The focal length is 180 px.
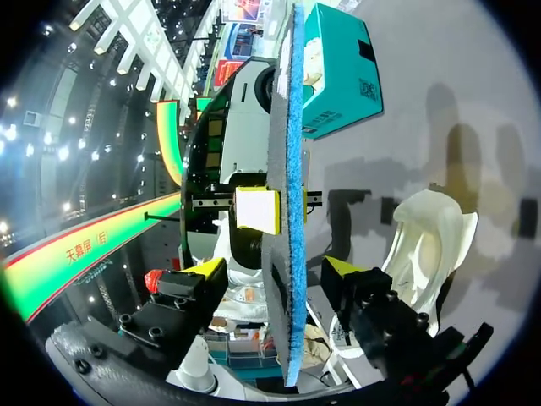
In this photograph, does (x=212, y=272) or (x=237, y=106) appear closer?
(x=212, y=272)

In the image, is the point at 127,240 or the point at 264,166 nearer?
the point at 264,166

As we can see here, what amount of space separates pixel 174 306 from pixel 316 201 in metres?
0.16

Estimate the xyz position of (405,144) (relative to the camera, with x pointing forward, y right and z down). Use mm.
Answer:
(239, 224, -87)

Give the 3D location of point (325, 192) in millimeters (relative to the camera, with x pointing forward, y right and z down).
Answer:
(538, 158, -8)

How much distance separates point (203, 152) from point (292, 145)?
266.4 centimetres

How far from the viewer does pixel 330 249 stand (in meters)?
0.48

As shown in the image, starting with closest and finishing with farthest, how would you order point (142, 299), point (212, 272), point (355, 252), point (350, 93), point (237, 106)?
1. point (212, 272)
2. point (350, 93)
3. point (355, 252)
4. point (237, 106)
5. point (142, 299)

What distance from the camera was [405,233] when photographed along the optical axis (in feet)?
0.54

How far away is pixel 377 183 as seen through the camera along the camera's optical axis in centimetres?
31.6

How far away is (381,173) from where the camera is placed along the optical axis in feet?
0.99

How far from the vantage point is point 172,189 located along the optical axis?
6.24 metres

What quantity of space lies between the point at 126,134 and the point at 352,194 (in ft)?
22.80

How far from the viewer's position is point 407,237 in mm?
167

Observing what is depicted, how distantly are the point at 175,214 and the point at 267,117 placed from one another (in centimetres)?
571.8

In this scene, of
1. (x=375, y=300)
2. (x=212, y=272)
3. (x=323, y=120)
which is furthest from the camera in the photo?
(x=323, y=120)

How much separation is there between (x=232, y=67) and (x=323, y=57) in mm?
7462

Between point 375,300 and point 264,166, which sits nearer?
point 375,300

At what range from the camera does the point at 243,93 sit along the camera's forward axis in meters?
2.37

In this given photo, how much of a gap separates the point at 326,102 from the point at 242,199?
295 mm

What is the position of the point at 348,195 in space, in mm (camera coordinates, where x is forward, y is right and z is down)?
(417, 183, 2)

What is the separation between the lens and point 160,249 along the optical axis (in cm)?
597.2

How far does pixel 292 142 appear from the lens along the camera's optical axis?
0.06m
